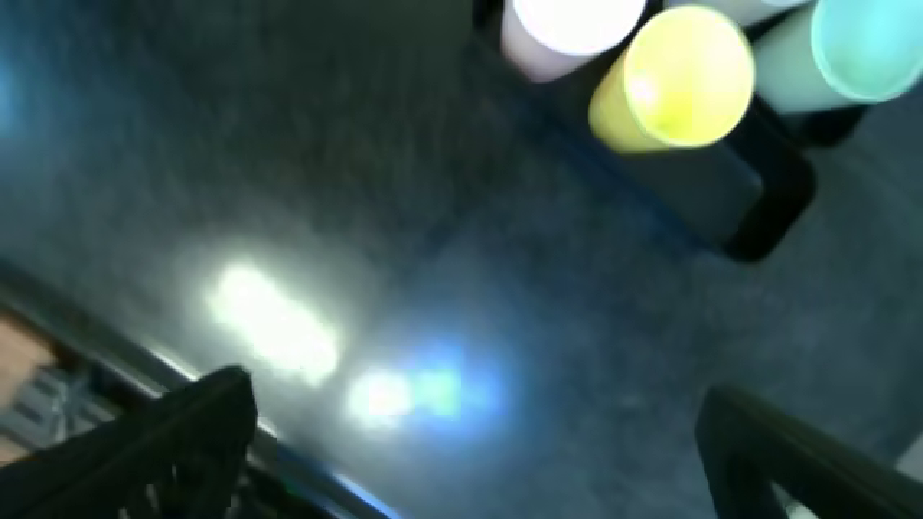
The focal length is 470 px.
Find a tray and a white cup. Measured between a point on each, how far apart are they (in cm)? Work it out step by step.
Tray: pixel (736, 188), depth ≈ 34.2 cm
White cup: pixel (558, 30), depth ≈ 24.1 cm
Gap across the image ≈ 16.8 cm
Depth gap = 34.2 - 24.1 = 10.1 cm
Straight-line distance = √(gap across the image² + depth gap²) = √(16.8² + 10.1²) = 19.6 cm
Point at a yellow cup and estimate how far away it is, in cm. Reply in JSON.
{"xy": [674, 91], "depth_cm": 28.8}
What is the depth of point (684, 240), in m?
0.344
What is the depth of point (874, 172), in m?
0.357
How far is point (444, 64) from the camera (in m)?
0.323
